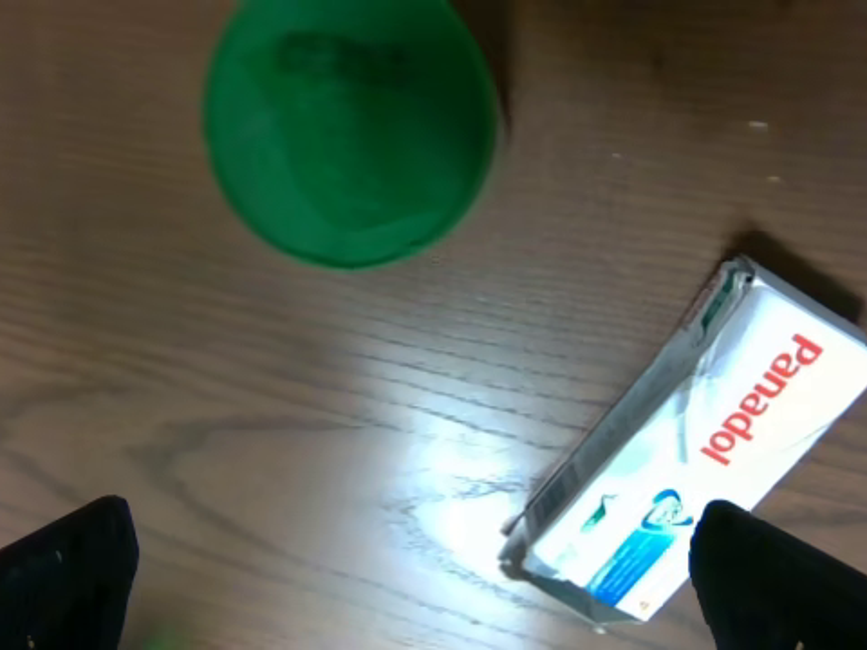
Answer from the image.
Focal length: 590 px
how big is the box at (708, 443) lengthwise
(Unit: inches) Around 5.1 inches long.
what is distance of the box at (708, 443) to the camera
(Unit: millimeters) 184 millimeters, roughly.
